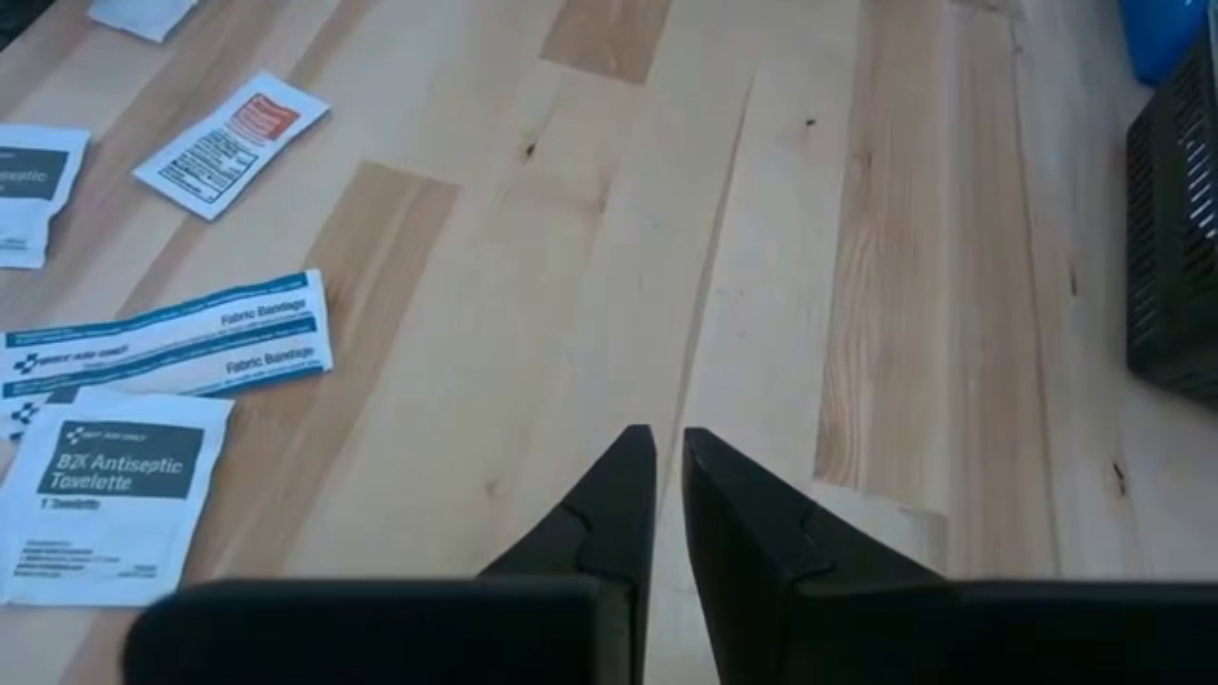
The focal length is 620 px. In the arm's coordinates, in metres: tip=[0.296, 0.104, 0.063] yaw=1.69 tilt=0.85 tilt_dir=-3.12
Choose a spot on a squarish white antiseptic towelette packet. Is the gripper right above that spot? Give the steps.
Squarish white antiseptic towelette packet: pixel (40, 149)
Where the gripper would land: (618, 533)
Error right in the image ≈ -0.199 m
Error up in the image ≈ 0.123 m
Image right, in the arm's axes = (cos(yaw), sin(yaw)) = (cos(1.69), sin(1.69)) = (-0.119, 0.993)
Image up, in the arm's axes = (-sin(yaw), cos(yaw)) = (-0.993, -0.119)
Move = error right * image right + error up * image up = -0.199 * (-0.119, 0.993) + 0.123 * (-0.993, -0.119) = (-0.098, -0.212) m
Goal = tip + move = (0.296, 0.104) + (-0.098, -0.212) = (0.198, -0.108) m
Distance to move = sqrt((-0.098)^2 + (-0.212)^2) = 0.234 m
Lined up (within 0.02 m)? 0.234 >= 0.02, so no
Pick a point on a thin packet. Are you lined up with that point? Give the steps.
Thin packet: pixel (204, 168)
Where the gripper would land: (618, 533)
Error right in the image ≈ -0.146 m
Error up in the image ≈ 0.120 m
Image right, in the arm's axes = (cos(yaw), sin(yaw)) = (cos(1.69), sin(1.69)) = (-0.119, 0.993)
Image up, in the arm's axes = (-sin(yaw), cos(yaw)) = (-0.993, -0.119)
Move = error right * image right + error up * image up = -0.146 * (-0.119, 0.993) + 0.120 * (-0.993, -0.119) = (-0.102, -0.159) m
Goal = tip + move = (0.296, 0.104) + (-0.102, -0.159) = (0.194, -0.055) m
Distance to move = sqrt((-0.102)^2 + (-0.159)^2) = 0.189 m
Lined up (within 0.02 m)? 0.189 >= 0.02, so no
